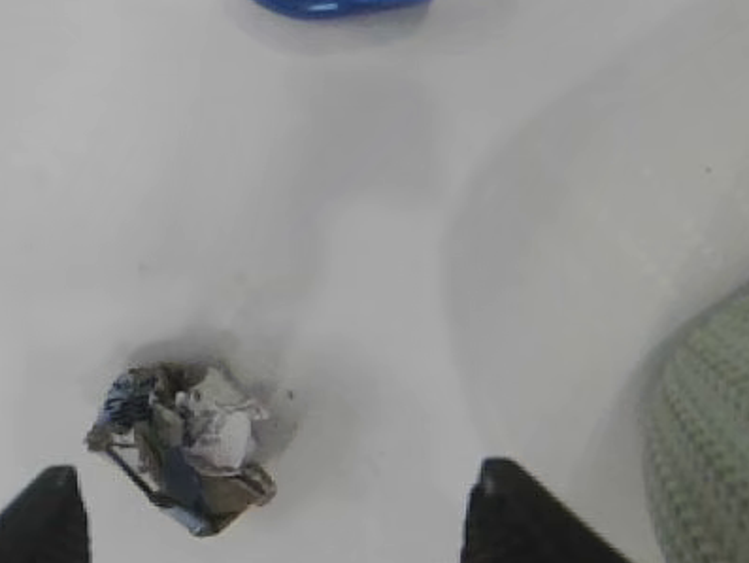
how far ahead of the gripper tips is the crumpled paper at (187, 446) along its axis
around 54 mm

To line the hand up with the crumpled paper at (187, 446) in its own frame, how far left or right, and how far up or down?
left by 16 mm / down by 29 mm

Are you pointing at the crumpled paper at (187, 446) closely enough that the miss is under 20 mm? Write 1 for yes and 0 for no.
0

